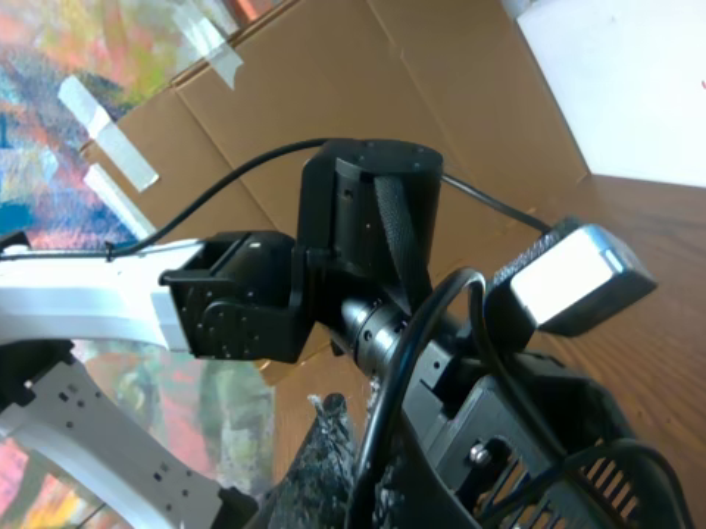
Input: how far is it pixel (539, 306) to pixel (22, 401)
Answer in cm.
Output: Best guess: 37.3 cm.
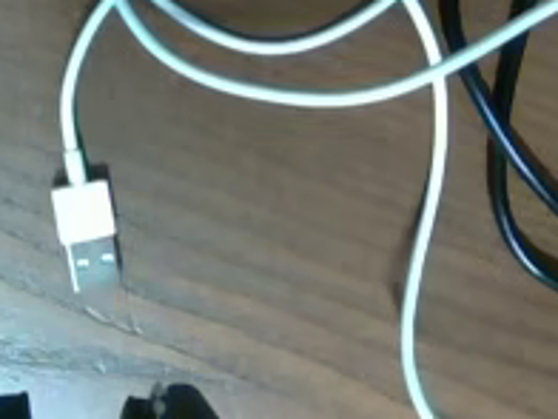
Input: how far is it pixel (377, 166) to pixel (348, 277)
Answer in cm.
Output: Best guess: 2.9 cm.
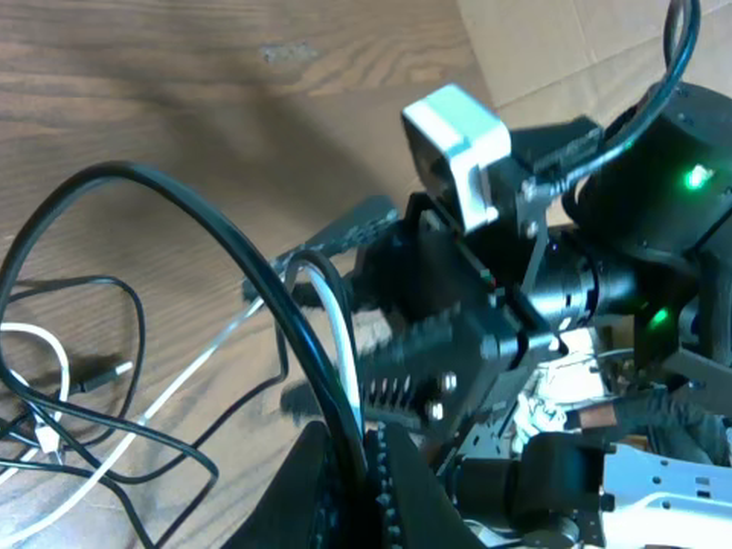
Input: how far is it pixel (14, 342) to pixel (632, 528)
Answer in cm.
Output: Best guess: 43.3 cm.
